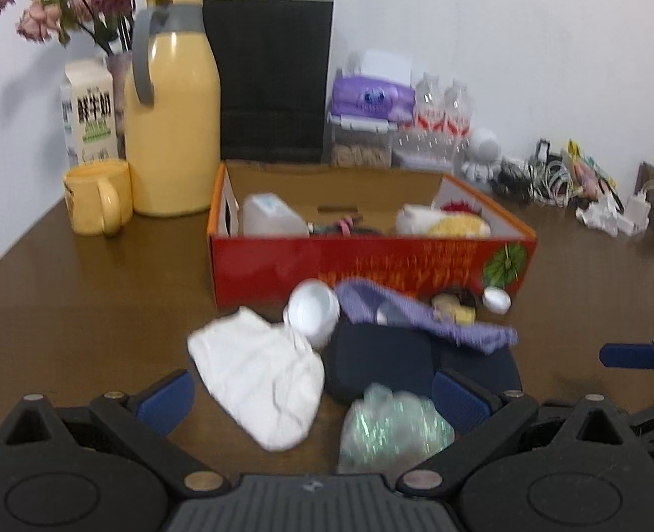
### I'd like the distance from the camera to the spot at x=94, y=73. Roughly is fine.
Around 18 inches

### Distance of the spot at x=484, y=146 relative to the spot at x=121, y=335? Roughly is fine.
Around 29 inches

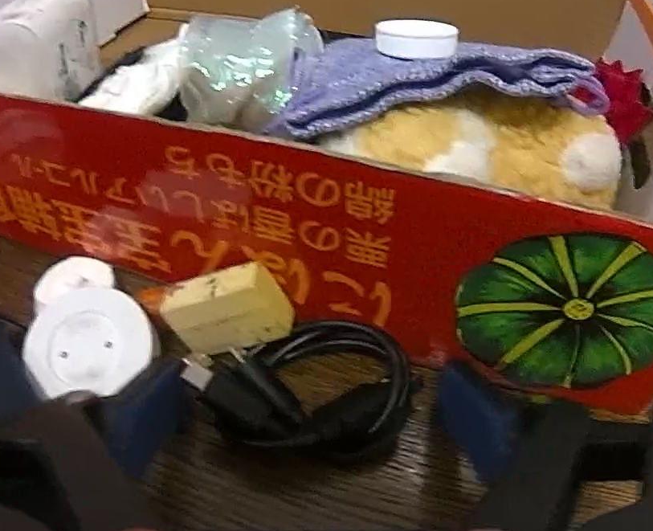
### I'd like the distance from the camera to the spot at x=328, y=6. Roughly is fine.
Around 13 inches

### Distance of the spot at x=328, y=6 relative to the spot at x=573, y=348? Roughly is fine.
Around 11 inches

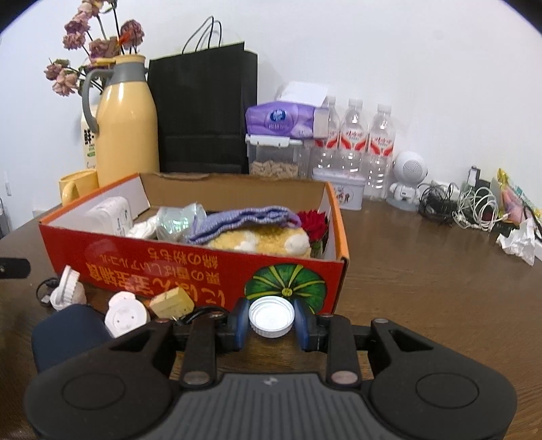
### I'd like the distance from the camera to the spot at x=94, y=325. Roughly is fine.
Around 6 inches

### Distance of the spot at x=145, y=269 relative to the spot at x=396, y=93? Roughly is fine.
Around 24 inches

